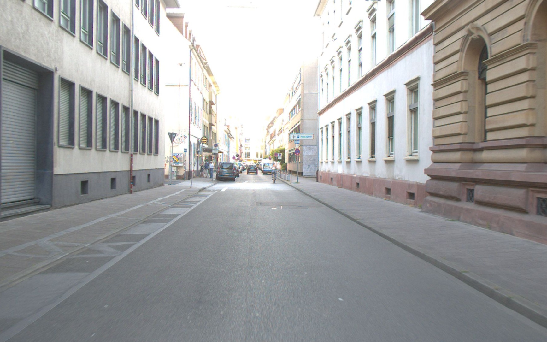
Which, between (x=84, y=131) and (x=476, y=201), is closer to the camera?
(x=476, y=201)

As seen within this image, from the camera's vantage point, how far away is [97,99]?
1885 cm

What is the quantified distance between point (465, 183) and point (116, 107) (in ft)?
49.0

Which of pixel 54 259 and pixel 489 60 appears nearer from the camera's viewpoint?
pixel 54 259

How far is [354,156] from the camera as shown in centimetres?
2903

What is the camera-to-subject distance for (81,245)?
1019 cm

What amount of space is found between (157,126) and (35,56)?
1758 cm

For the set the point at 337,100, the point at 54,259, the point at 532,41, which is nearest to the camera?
the point at 54,259

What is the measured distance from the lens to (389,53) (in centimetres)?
2192

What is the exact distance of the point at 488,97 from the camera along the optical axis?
12.0 meters

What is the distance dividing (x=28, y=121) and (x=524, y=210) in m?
12.6

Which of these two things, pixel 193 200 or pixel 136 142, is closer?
pixel 193 200

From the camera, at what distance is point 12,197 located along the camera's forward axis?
13.2 meters

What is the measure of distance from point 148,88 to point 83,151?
36.0 ft

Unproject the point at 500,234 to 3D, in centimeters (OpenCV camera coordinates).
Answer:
(463, 124, 1044)

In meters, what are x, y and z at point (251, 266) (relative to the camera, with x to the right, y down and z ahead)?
(-0.33, 1.40, 7.89)

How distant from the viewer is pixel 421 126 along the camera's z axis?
56.8 feet

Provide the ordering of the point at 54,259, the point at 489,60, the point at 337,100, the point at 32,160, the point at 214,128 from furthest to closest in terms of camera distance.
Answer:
the point at 214,128 > the point at 337,100 > the point at 32,160 > the point at 489,60 > the point at 54,259

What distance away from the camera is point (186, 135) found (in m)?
45.3

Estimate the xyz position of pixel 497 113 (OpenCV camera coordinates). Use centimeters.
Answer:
(517, -126, 1174)

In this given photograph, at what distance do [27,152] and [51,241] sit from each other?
14.8 feet

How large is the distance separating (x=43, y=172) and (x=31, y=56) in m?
3.25

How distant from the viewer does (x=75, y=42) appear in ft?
54.3
